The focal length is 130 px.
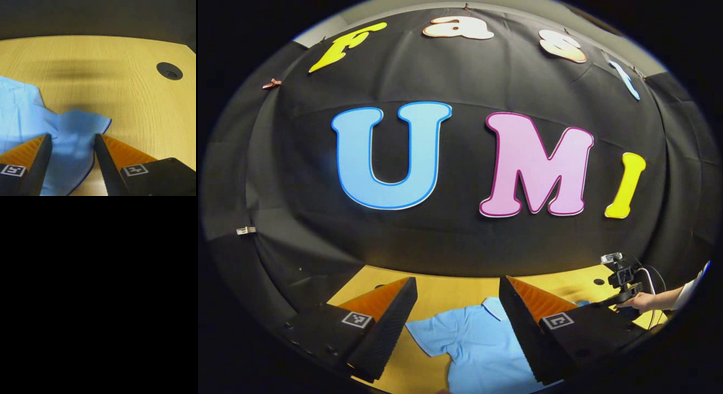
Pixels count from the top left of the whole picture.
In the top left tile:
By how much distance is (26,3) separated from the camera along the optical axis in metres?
0.165

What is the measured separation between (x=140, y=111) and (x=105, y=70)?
96mm

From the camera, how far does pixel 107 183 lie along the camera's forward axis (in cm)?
8.1

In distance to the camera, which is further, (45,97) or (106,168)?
(45,97)

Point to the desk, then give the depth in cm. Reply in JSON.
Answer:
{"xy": [141, 107], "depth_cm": 18.9}

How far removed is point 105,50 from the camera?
255 mm

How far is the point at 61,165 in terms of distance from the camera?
0.125 meters

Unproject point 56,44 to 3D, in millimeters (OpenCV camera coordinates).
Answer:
(-85, -130, 252)

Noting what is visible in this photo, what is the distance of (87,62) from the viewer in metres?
0.227

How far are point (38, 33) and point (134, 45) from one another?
0.238 m

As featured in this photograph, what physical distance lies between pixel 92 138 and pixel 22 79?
0.147m

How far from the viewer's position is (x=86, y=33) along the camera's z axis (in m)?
0.296

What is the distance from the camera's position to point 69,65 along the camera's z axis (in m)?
0.216

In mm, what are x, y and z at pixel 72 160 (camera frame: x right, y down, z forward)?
(-25, 80, 131)

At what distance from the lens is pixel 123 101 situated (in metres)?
0.190

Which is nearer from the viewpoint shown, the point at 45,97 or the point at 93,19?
the point at 45,97

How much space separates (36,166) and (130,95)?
0.533 feet

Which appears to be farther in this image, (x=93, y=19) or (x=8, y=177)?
(x=93, y=19)
